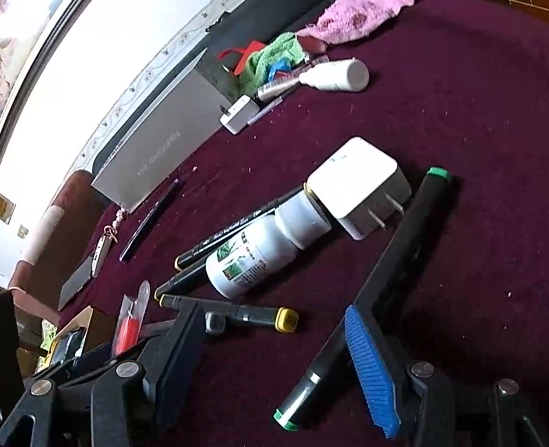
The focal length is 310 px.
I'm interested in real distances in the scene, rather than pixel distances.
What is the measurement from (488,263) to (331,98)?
23.3 cm

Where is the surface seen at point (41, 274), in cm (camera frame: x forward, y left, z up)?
(121.6, 116.5, -24.5)

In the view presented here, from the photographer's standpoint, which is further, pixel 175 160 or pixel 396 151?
pixel 175 160

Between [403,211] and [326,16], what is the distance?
32.6 centimetres

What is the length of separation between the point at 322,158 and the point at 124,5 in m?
1.707

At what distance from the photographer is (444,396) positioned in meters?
0.061

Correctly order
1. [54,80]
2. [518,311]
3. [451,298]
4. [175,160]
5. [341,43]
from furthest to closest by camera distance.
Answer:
[54,80], [175,160], [341,43], [451,298], [518,311]

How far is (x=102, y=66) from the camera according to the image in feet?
4.662

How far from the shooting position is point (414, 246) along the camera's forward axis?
13.5 cm

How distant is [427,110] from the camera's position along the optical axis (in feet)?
0.622

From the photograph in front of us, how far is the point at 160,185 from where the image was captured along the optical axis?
51.4cm

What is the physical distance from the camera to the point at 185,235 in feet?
1.084

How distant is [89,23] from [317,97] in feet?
5.647

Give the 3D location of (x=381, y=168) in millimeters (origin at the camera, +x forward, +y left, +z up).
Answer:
(159, -58, 30)

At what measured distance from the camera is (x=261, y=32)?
1.253m

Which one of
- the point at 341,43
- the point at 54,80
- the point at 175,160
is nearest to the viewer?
the point at 341,43

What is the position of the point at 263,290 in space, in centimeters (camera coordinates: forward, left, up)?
(20.0, 0.7, -4.3)

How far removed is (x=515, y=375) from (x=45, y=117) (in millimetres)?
2267

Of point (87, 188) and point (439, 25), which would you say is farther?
point (87, 188)

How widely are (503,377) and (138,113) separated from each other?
179.4cm

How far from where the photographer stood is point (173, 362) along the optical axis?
3.01 inches

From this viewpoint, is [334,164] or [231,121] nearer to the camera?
[334,164]

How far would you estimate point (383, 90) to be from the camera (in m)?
0.239
